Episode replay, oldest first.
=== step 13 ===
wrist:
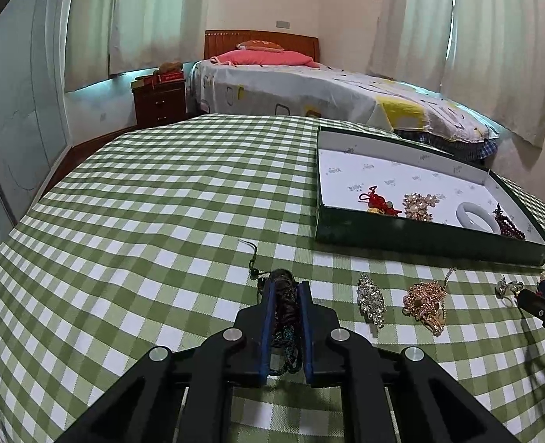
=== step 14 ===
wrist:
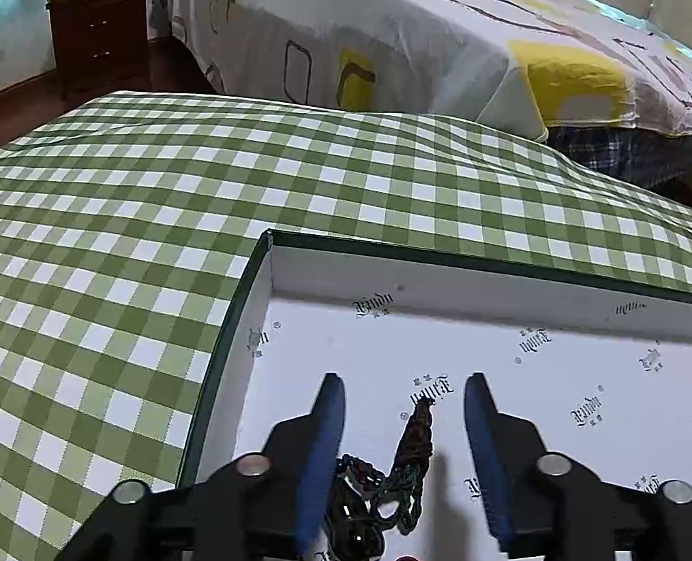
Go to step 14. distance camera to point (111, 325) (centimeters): 17
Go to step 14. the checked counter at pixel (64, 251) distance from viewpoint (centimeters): 20
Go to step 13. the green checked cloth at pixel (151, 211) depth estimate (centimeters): 21
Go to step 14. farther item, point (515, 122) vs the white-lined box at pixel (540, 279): point (515, 122)
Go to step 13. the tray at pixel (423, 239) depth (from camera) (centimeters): 17
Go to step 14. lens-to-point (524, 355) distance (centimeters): 18
